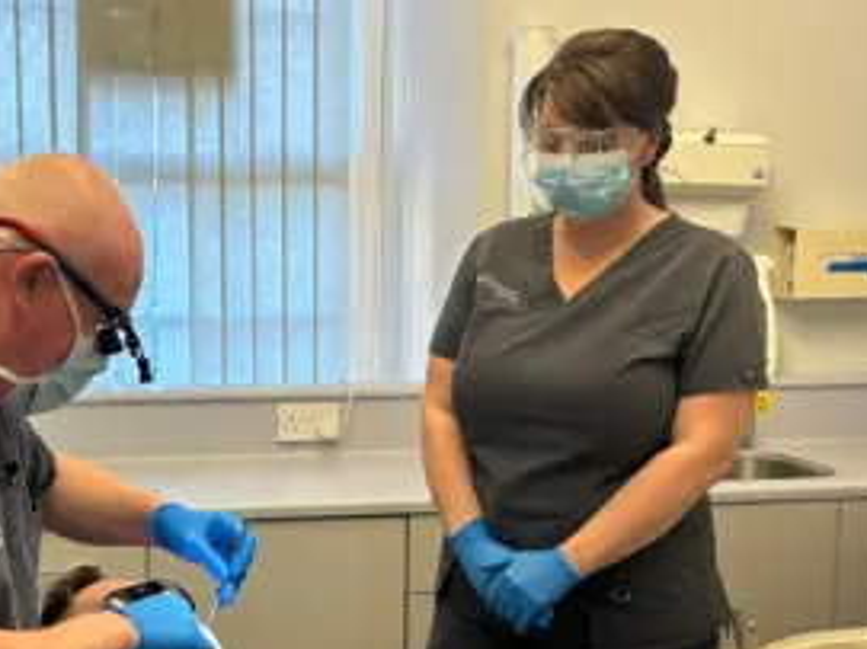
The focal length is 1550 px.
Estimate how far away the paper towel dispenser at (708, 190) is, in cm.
323.2
